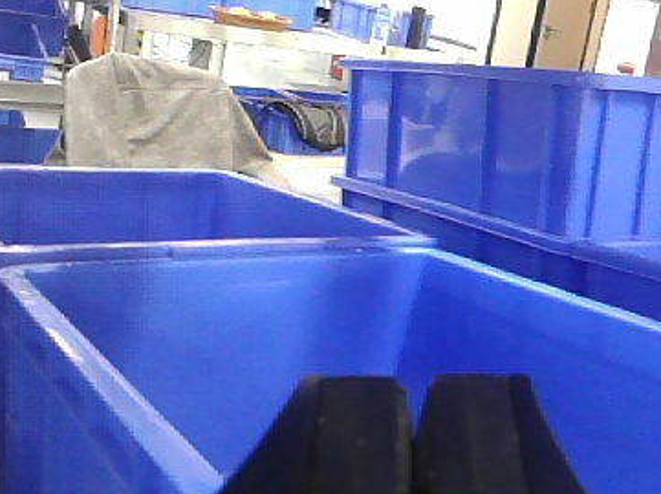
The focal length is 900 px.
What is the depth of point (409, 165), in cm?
101.5
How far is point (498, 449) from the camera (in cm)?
10.2
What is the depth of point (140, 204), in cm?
95.8
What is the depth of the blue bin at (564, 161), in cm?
82.3
